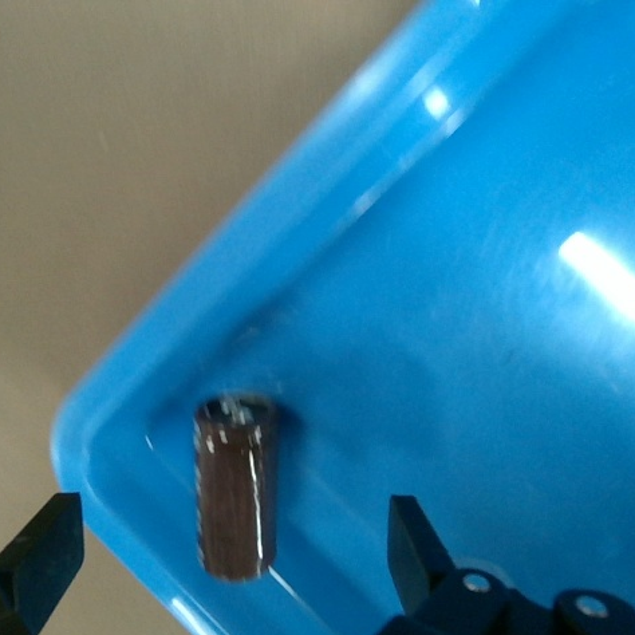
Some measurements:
Based on the photo, the length of the dark cylindrical electrolytic capacitor at pixel [233, 489] is estimated at 6.2 centimetres.
In reality, the dark cylindrical electrolytic capacitor at pixel [233, 489] is 2.6 centimetres wide.
The dark cylindrical electrolytic capacitor at pixel [233, 489] lies at roughly 16.3 centimetres from the camera.
